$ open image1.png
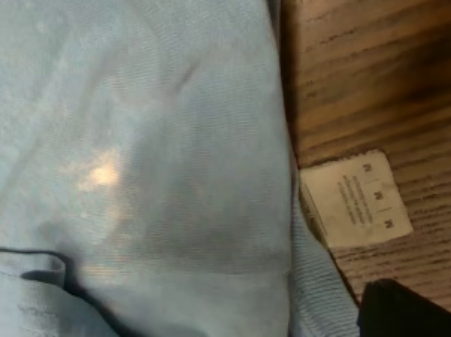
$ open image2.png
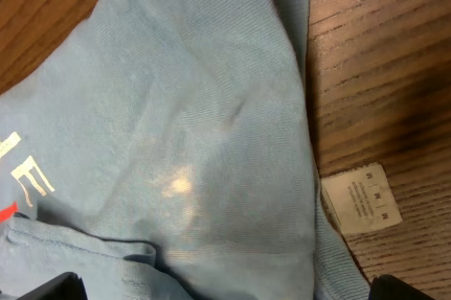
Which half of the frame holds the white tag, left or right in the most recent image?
right
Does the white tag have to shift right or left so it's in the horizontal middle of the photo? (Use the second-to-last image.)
left
